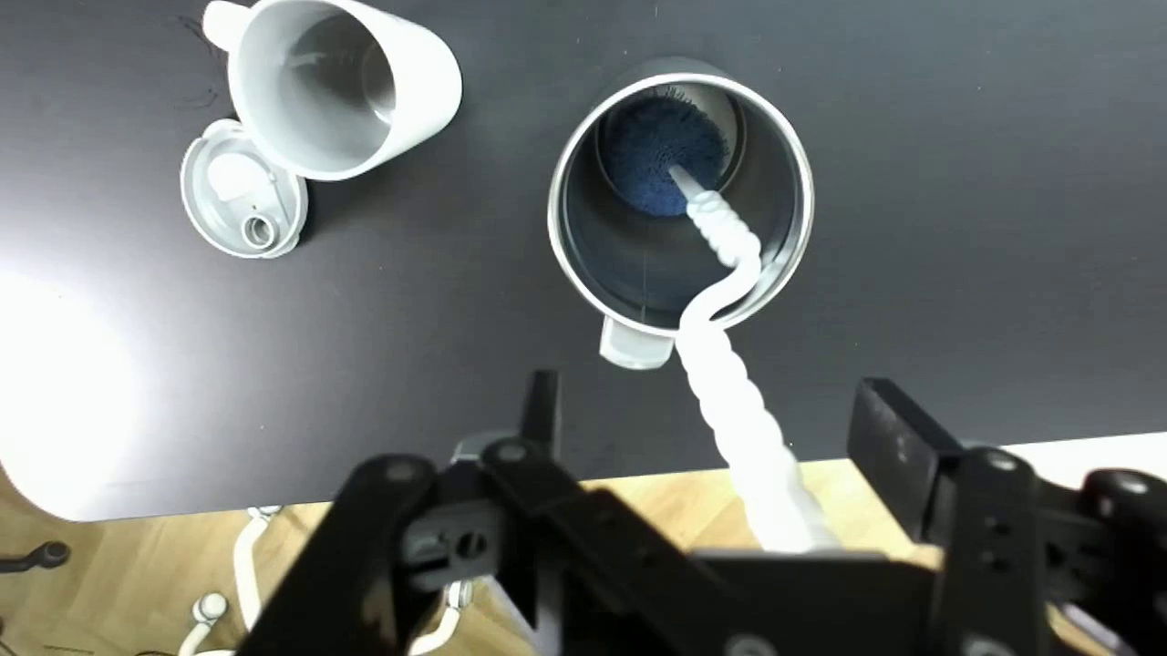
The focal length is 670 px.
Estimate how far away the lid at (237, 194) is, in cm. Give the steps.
Actual size ≈ 9.2 cm
Opposite edges: (187, 151), (296, 244)
Apparent size = √((296 - 187)² + (244 - 151)²) = 143 px
Distance = focal length · actual size / apparent size = 670 · 9.2 / 143 = 43.1 cm
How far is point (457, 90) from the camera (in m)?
0.418
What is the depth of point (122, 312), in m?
0.515
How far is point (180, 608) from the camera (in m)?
1.697
